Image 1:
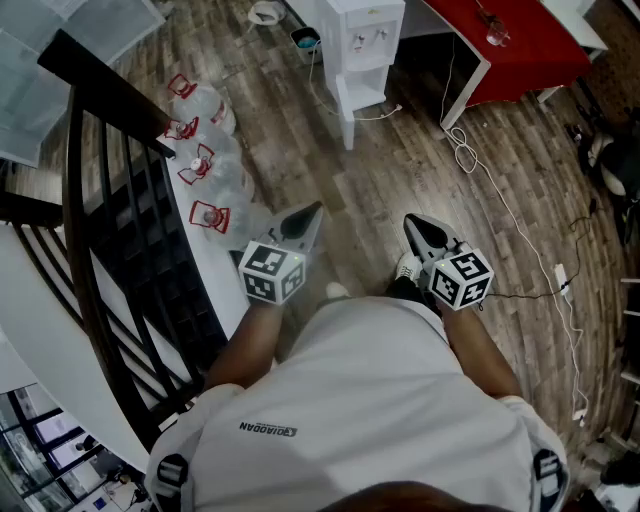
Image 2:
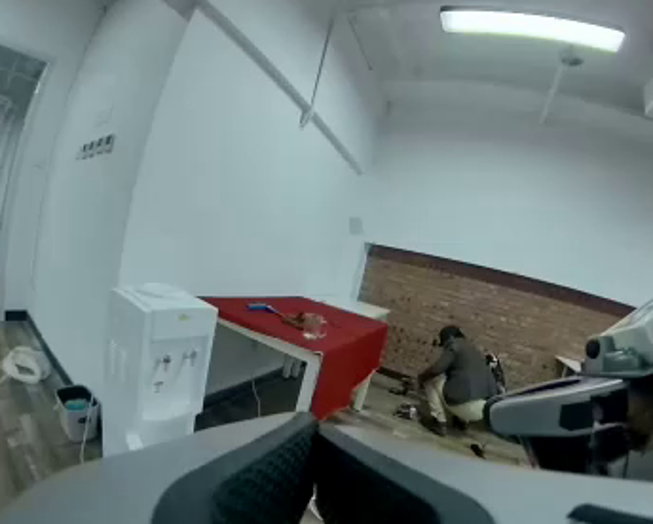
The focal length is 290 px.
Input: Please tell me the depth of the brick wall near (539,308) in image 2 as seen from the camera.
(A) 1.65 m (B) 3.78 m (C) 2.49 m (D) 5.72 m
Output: (C)
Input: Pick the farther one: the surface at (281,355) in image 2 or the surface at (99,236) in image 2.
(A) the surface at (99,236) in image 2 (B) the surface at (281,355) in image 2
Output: (B)
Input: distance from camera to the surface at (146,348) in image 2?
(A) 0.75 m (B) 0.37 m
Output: (A)
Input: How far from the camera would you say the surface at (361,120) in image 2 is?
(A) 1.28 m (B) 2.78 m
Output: (B)
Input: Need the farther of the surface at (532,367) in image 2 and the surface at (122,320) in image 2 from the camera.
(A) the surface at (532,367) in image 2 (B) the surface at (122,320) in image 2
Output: (A)
